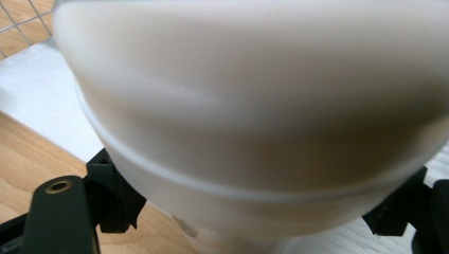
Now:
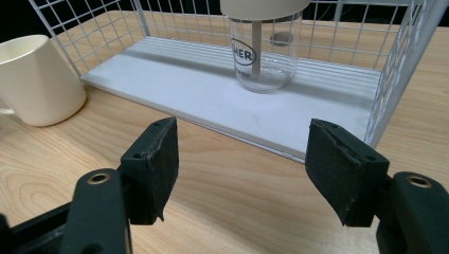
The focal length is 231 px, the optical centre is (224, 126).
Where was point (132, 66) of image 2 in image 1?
[59, 70]
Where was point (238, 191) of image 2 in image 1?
out of view
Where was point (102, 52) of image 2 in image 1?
[18, 32]
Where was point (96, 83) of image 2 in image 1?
out of view
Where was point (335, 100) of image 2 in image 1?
hidden
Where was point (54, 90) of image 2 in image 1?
out of view
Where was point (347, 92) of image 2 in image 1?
hidden
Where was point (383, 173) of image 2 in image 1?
on the gripper
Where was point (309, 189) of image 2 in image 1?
out of view
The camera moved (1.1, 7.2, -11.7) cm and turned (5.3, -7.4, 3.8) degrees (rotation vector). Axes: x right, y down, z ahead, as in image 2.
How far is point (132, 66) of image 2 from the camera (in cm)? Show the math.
In image 1: (59, 70)
Lens distortion: small
Corrected for the turn = (59, 70) rotated by (-5.3, 7.4, -3.8) degrees = (100, 105)
Parallax in y = 105 − 66 = 39 px
Pixels from centre = 105 − 126 = -21 px
Depth = (focal length × move down − pixels from centre × move ahead) / parallax = (231 × 7.2 − (-21) × (-11.7)) / 39 = (1663.2 − 245.7) / 39 = 1417.5 / 39 = 36.3 cm
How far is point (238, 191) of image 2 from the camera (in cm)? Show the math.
In image 1: out of view, so can't triangulate
Depth by eye ≈ 19.8 cm
